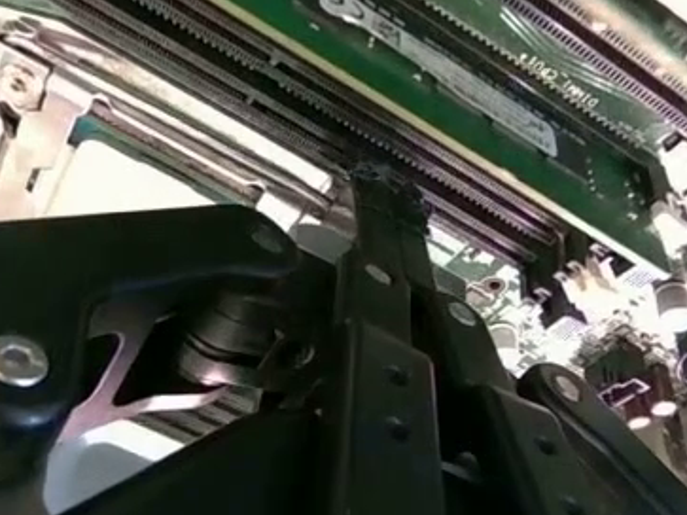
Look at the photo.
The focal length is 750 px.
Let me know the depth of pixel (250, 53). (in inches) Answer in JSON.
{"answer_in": 5.5}
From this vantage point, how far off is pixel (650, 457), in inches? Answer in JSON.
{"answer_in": 4.3}
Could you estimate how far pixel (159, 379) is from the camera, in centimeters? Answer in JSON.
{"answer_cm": 10.5}
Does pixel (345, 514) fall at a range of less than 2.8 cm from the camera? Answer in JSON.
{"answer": false}
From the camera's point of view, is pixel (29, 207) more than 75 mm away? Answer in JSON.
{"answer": true}
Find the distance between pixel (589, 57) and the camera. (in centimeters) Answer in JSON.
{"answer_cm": 12.6}
